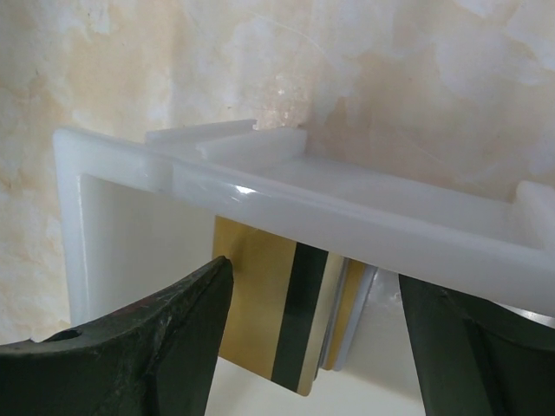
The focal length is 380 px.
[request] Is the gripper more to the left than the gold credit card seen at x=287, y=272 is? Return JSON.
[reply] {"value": false}
